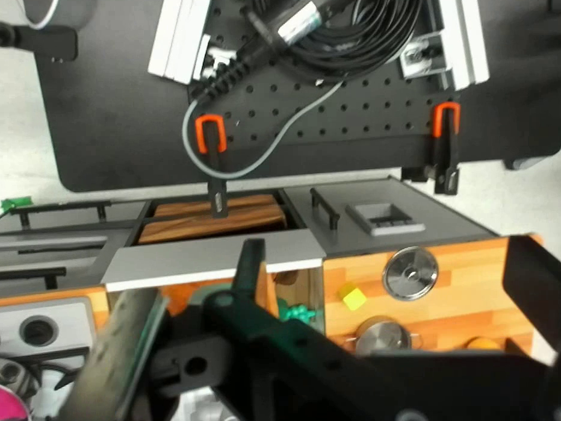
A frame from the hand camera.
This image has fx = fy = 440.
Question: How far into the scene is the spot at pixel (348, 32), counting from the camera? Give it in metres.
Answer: 0.454 metres.

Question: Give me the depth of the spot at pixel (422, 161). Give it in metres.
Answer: 0.522 metres.

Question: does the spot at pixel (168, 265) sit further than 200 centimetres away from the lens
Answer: No.

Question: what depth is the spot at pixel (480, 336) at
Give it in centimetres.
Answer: 76.4 centimetres.

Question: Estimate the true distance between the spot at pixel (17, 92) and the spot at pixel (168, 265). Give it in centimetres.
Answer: 70.8 centimetres.

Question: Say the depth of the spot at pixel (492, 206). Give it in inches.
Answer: 52.8 inches.

